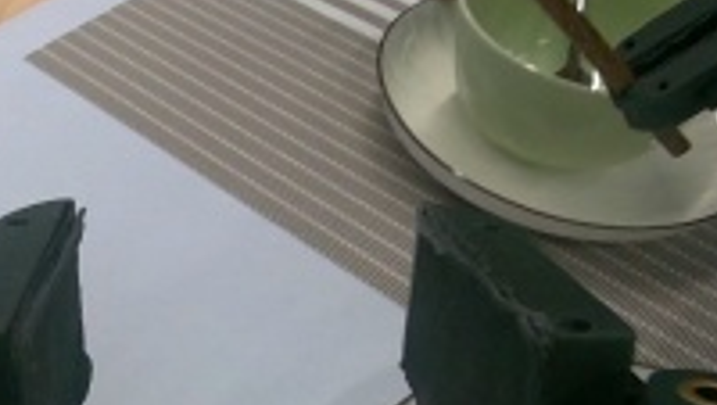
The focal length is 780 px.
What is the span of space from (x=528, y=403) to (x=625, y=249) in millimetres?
312

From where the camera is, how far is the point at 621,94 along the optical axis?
258 mm

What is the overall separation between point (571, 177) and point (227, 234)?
16.6 cm

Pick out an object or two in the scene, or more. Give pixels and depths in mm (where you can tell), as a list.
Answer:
- pale green cup (550,34)
- white saucer (604,198): 389 mm

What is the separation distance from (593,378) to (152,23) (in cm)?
40.5

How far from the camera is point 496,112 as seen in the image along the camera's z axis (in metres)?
0.373

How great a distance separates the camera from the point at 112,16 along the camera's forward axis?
1.449 feet

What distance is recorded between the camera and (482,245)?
0.101m

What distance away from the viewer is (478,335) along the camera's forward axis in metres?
0.092

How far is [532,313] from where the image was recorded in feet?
0.278

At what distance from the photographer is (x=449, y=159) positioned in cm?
39.2

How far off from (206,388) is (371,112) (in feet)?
0.610

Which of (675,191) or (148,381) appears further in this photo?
(675,191)

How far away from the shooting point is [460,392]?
0.095 m

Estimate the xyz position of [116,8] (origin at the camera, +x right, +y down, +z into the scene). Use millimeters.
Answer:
(-141, -114, 448)

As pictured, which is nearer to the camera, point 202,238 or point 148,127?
point 202,238

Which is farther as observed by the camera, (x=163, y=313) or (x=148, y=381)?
(x=163, y=313)

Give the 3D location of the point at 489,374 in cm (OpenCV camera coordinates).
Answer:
(1.4, 1.9, 8.9)
